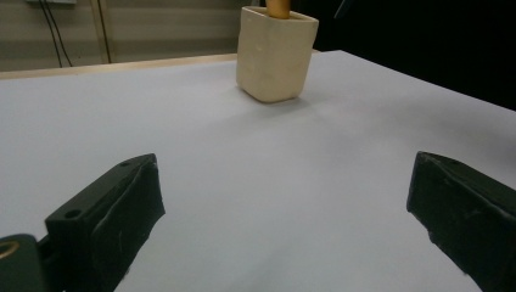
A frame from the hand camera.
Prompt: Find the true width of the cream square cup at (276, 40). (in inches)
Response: 3.8 inches

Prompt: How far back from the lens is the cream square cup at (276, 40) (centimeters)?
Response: 31.0 centimeters

